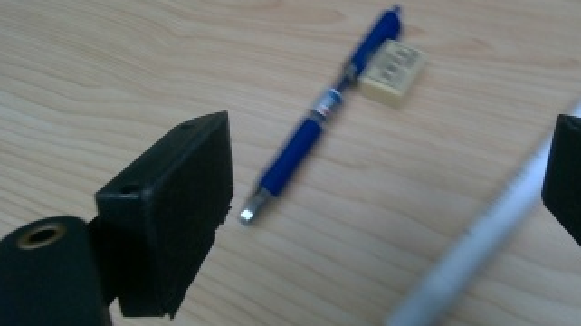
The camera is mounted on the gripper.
How much is the width of the small pale eraser?
2.4 centimeters
The blue pen is how far from the camera?
16.8 centimeters
Quick one: depth of the small pale eraser?
19.5 centimeters
